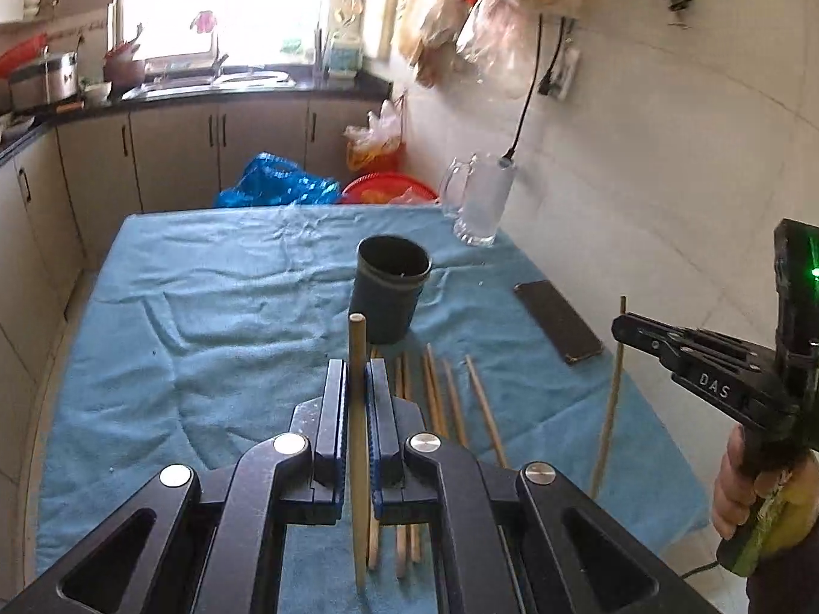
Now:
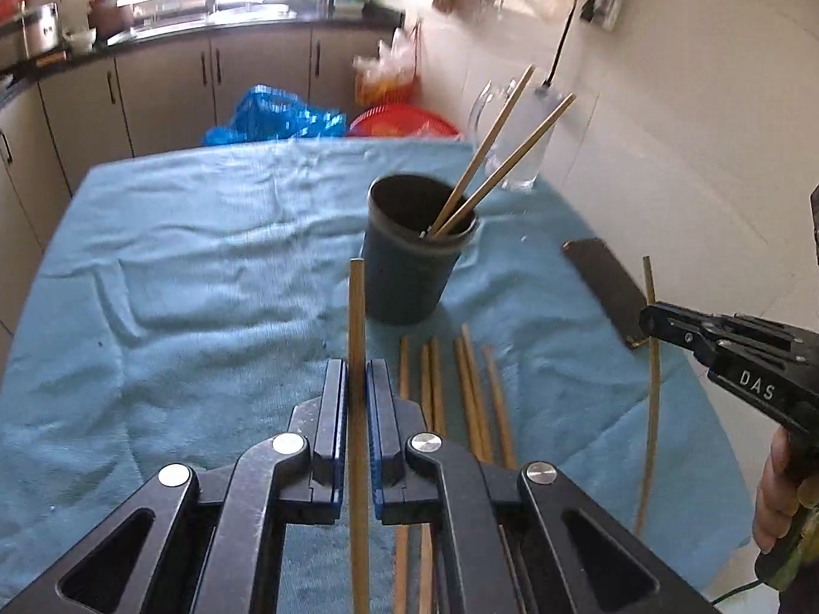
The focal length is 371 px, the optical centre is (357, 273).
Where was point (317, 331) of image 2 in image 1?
[321, 346]
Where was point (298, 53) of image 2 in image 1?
[296, 121]
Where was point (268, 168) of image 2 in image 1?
[279, 228]
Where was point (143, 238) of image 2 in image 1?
[181, 277]
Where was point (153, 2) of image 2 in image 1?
[163, 60]
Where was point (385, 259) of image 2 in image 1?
[369, 296]
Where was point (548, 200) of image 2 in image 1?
[505, 252]
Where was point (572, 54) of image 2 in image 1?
[532, 124]
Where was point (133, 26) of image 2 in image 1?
[145, 83]
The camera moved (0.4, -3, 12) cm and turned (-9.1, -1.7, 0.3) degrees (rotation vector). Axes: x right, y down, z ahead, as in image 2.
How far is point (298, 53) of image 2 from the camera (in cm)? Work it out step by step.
Same point in image 1: (296, 121)
Lens distortion: too large to triangulate
Depth ≈ 116.7 cm
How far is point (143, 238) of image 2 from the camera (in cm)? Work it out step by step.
Same point in image 1: (181, 277)
Lens distortion: too large to triangulate
Depth ≈ 34.7 cm
